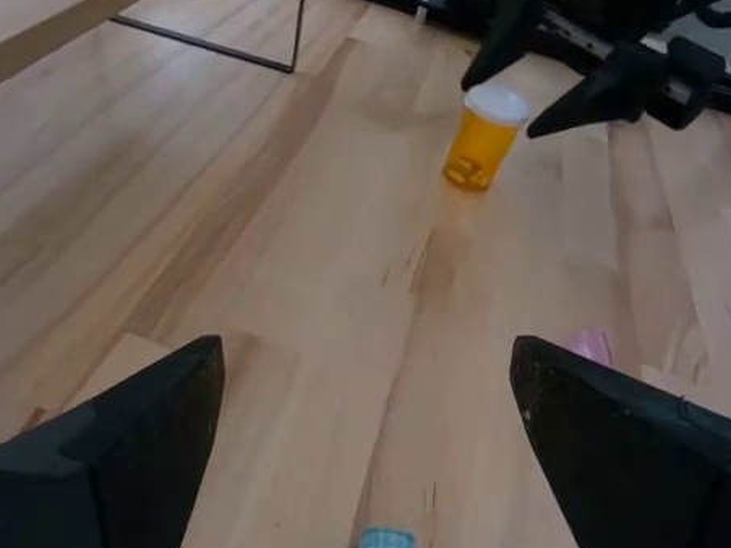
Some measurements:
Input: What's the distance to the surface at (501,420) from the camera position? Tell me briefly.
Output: Roughly 27.8 centimeters from the viewpoint.
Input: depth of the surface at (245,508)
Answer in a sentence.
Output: The camera is 21.7 centimeters from the surface at (245,508).
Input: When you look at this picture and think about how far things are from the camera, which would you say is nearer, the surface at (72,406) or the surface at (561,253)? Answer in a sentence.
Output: The surface at (72,406) is nearer.
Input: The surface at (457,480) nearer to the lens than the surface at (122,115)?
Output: Yep
